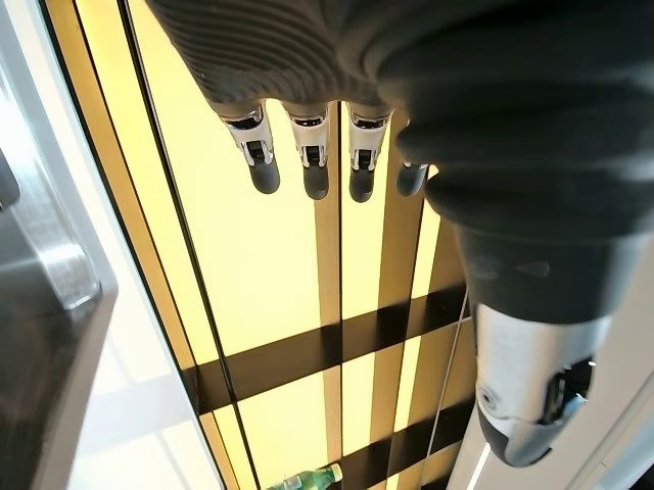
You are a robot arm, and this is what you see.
Can you tell how far the point at (312, 28) is from the camera? Roughly is fine. Use a full sentence. The camera is separated from the point at (312, 28) by 62 mm.
Give me the depth of the point at (259, 103). Roughly is fine. Use a full sentence. The camera sees the point at (259, 103) at a depth of 101 mm.
How far is it from the point at (182, 451) over to the point at (53, 83)? Roughly is fine. Use a full sentence. Measured point to point, the point at (182, 451) and the point at (53, 83) are 721 mm apart.
Would you say the point at (53, 83) sits under 630 mm away from the camera? Yes or no? Yes.
Judging from the image, how far is the point at (600, 301) from the point at (31, 314)? Roughly is fine. Use a full sentence. The direct distance between the point at (600, 301) and the point at (31, 314) works out to 422 mm.
How far does the point at (600, 301) lie from the point of view of this shot? Roughly is fine. Use a full sentence. From where the picture was taken, the point at (600, 301) is about 60 mm away.
